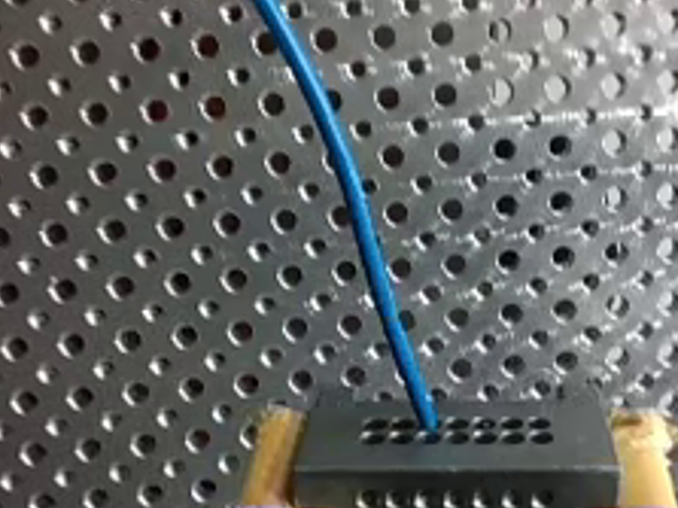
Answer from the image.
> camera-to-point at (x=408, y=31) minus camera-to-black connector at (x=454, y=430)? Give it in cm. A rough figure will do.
20 cm
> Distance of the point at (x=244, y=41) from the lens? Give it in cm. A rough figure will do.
31 cm
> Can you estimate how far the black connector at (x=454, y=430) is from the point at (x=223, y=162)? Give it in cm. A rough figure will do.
23 cm
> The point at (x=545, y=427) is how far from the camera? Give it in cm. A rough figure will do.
11 cm
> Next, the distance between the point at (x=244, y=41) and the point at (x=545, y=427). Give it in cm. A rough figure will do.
23 cm
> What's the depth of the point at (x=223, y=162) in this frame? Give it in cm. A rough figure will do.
32 cm
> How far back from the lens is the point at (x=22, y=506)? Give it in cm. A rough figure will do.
35 cm
